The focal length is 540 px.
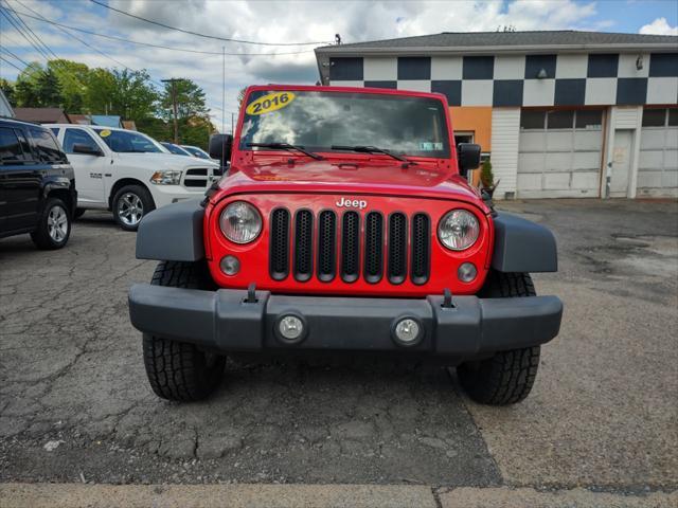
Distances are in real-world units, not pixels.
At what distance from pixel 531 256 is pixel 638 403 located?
44.4 inches

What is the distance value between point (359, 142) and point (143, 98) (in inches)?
2394

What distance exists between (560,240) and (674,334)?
4162 millimetres

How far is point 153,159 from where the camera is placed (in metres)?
7.99

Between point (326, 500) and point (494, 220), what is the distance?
4.25 ft

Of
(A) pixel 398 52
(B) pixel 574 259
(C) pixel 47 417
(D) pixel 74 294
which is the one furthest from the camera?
(A) pixel 398 52

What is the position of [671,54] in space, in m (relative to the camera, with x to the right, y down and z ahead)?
(8.17, -4.91, 13.19)

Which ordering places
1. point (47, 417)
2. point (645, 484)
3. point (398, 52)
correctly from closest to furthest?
point (645, 484)
point (47, 417)
point (398, 52)

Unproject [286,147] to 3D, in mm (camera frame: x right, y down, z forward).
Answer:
(-302, -612, 3084)

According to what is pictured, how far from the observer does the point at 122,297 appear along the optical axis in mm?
4422

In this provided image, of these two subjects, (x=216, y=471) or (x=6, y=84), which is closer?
(x=216, y=471)

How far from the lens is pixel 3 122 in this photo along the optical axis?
551cm

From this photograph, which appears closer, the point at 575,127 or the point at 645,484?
the point at 645,484

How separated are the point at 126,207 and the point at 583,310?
6.46m

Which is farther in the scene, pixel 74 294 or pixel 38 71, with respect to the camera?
pixel 38 71

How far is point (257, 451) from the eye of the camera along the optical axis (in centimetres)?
220

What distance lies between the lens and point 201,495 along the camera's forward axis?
74.7 inches

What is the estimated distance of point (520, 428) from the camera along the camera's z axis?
7.97ft

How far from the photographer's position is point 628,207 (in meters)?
12.0

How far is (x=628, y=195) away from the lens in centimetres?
1411

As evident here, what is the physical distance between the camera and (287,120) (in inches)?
127

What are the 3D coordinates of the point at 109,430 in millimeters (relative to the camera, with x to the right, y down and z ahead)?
(-1005, 773, 2350)

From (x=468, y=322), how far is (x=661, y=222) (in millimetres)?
9456
